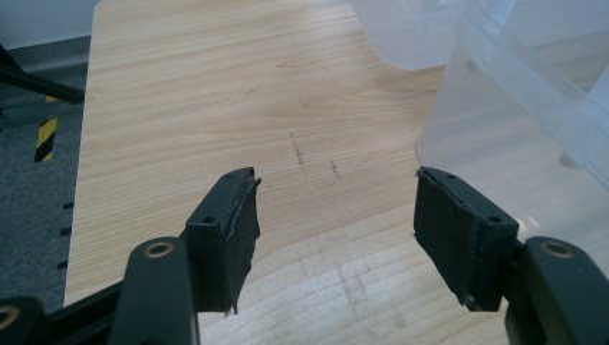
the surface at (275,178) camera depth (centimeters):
21
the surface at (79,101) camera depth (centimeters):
108
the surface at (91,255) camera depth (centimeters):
18
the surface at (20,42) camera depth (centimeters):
114
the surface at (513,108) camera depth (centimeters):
13
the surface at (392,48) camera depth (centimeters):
25
